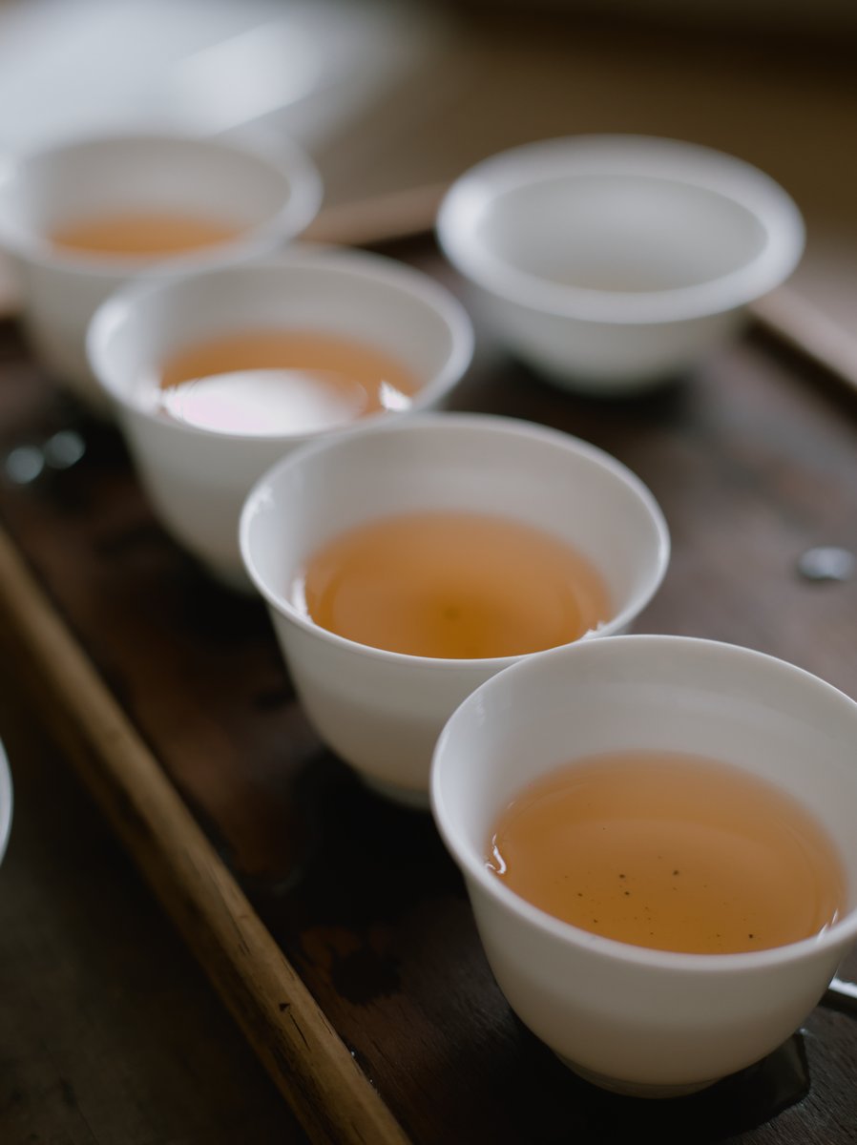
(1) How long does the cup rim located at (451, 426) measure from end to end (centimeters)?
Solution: Based on the photo, the length of the cup rim located at (451, 426) is estimated at 6.4 centimeters.
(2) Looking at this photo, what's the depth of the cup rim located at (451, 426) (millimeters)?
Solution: Measured from the camera, the cup rim located at (451, 426) is 330 millimeters away.
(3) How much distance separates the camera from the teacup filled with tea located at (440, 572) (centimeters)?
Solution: Measured from the camera, the teacup filled with tea located at (440, 572) is 32.7 centimeters away.
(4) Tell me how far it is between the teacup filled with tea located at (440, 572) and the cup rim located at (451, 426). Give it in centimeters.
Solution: A straight line from the teacup filled with tea located at (440, 572) to the cup rim located at (451, 426) would be 2.3 centimeters long.
